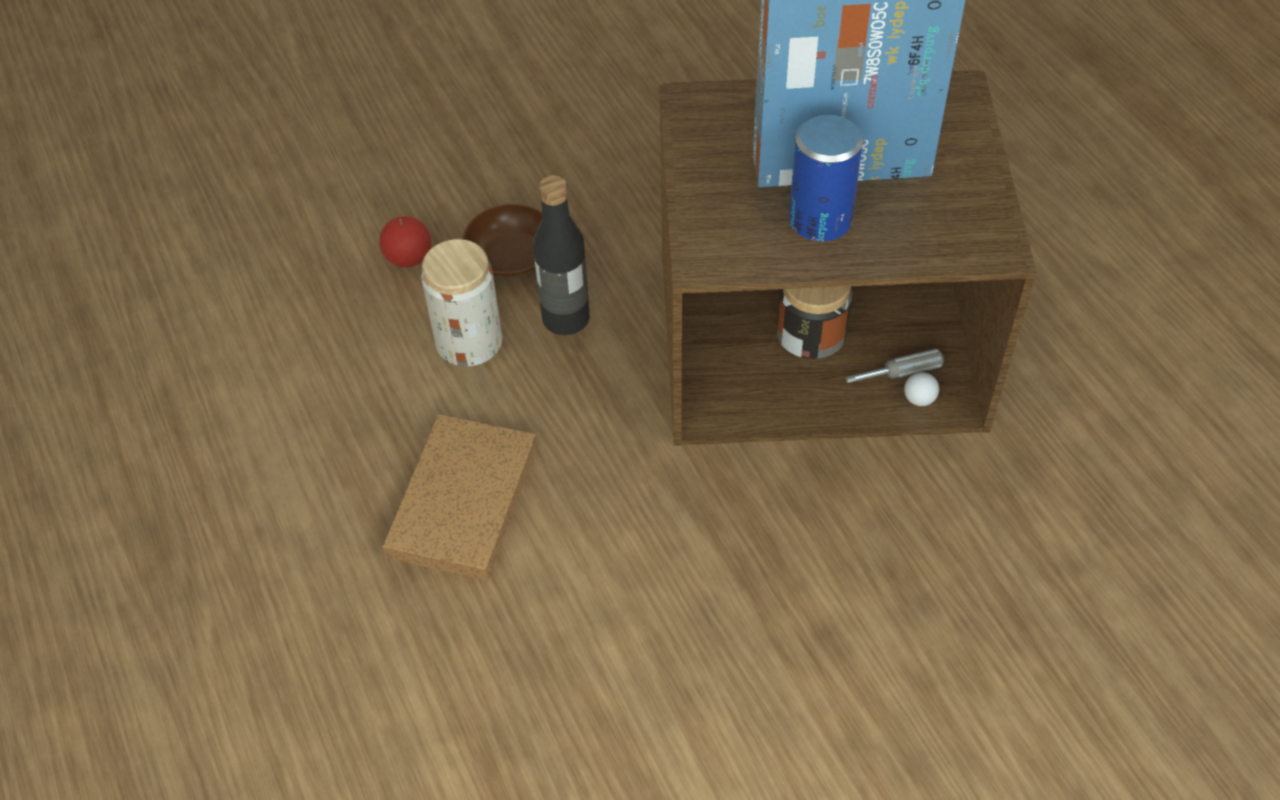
Question: Nearer to camera: the ball seen at (921,389), or the can seen at (825,177)?
Answer: the can

Question: Before I pick it up, is the can seen at (825,177) wider than 0.048 metres?
Answer: yes

